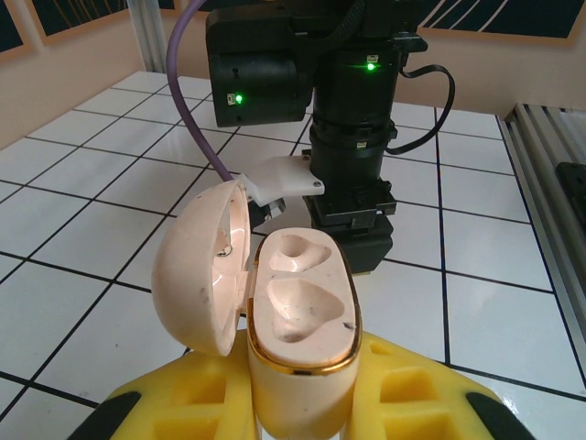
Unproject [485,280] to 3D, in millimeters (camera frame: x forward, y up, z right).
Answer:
(344, -56, 186)

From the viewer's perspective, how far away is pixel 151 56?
2.514ft

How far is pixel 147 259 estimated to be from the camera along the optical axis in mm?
359

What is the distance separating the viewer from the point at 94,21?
630mm

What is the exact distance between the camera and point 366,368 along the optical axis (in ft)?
0.234

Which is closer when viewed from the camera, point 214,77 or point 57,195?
point 214,77

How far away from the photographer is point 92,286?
1.093 ft

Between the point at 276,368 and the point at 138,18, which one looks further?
the point at 138,18

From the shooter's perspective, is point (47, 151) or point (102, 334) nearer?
point (102, 334)

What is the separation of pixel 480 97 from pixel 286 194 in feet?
1.846

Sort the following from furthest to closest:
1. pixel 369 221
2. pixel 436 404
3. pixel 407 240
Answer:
pixel 407 240 → pixel 369 221 → pixel 436 404

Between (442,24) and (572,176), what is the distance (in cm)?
33.3

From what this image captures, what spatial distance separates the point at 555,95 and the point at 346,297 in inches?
29.69

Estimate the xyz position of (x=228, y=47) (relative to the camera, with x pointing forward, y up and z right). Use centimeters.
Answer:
(20.9, 10.1, -3.6)

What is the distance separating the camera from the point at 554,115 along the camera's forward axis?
0.613 m

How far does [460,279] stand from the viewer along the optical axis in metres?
0.345

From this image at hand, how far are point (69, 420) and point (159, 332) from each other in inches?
3.22

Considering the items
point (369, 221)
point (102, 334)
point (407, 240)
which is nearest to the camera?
point (369, 221)

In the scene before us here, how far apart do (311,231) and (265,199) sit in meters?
0.179

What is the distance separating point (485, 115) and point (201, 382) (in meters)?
0.679

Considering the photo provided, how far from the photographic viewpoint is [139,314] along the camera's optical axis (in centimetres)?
31.2

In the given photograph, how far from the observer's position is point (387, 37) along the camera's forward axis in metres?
0.210

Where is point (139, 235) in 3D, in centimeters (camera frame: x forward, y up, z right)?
(38.5, -1.4, -16.2)
